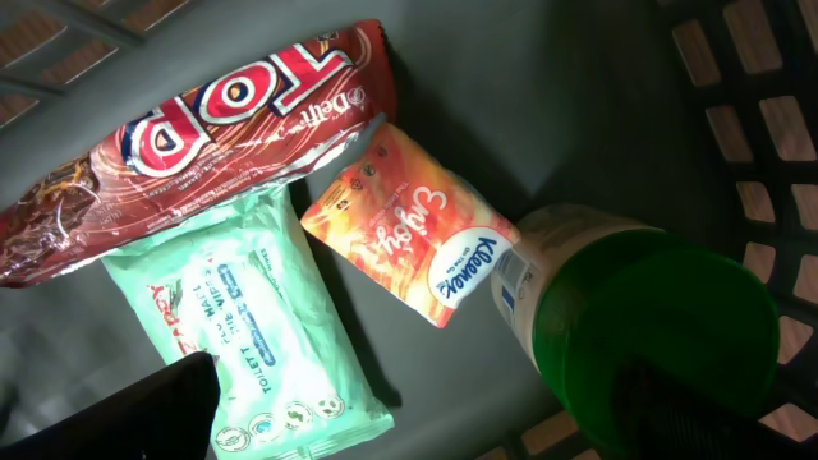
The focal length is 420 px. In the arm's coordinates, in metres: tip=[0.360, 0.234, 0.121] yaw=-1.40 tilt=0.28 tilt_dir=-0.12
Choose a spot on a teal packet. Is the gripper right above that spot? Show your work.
Teal packet: pixel (217, 279)
Going straight down, the gripper lands at: (394, 280)
Gap right in the picture ≈ -0.072 m
Gap up in the picture ≈ -0.002 m
Picture right, in the arm's axes = (cos(yaw), sin(yaw)) = (cos(-1.40), sin(-1.40)) = (0.170, -0.985)
Picture up, in the arm's axes = (-sin(yaw), cos(yaw)) = (0.985, 0.170)
Move = gap right × picture right + gap up × picture up = -0.072 × (0.170, -0.985) + (-0.002) × (0.985, 0.170) = (-0.014, 0.071) m
New position = tip + move = (0.360, 0.234) + (-0.014, 0.071) = (0.346, 0.305) m
Length of the move = √((-0.014)² + 0.071²) = 0.072 m
Lined up (within 0.02 m)? 0.072 ≥ 0.02, so no
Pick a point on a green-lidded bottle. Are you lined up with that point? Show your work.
Green-lidded bottle: pixel (617, 295)
Going straight down, the gripper lands at: (394, 280)
Gap right in the picture ≈ 0.060 m
Gap up in the picture ≈ 0.012 m, after correcting for the viewing angle (in raw pixels, the point is below the landing spot)
Picture right, in the arm's axes = (cos(yaw), sin(yaw)) = (cos(-1.40), sin(-1.40)) = (0.170, -0.985)
Picture up, in the arm's axes = (-sin(yaw), cos(yaw)) = (0.985, 0.170)
Move = gap right × picture right + gap up × picture up = 0.060 × (0.170, -0.985) + 0.012 × (0.985, 0.170) = (0.022, -0.057) m
New position = tip + move = (0.360, 0.234) + (0.022, -0.057) = (0.382, 0.177) m
Length of the move = √(0.022² + (-0.057)²) = 0.061 m
Lined up (within 0.02 m)? 0.061 ≥ 0.02, so no
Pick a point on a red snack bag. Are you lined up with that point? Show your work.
Red snack bag: pixel (246, 133)
Going straight down, the gripper lands at: (394, 280)
Gap right in the picture ≈ -0.054 m
Gap up in the picture ≈ 0.057 m
Picture right, in the arm's axes = (cos(yaw), sin(yaw)) = (cos(-1.40), sin(-1.40)) = (0.170, -0.985)
Picture up, in the arm's axes = (-sin(yaw), cos(yaw)) = (0.985, 0.170)
Move = gap right × picture right + gap up × picture up = -0.054 × (0.170, -0.985) + 0.057 × (0.985, 0.170) = (0.047, 0.063) m
New position = tip + move = (0.360, 0.234) + (0.047, 0.063) = (0.407, 0.297) m
Length of the move = √(0.047² + 0.063²) = 0.079 m
Lined up (within 0.02 m)? 0.079 ≥ 0.02, so no
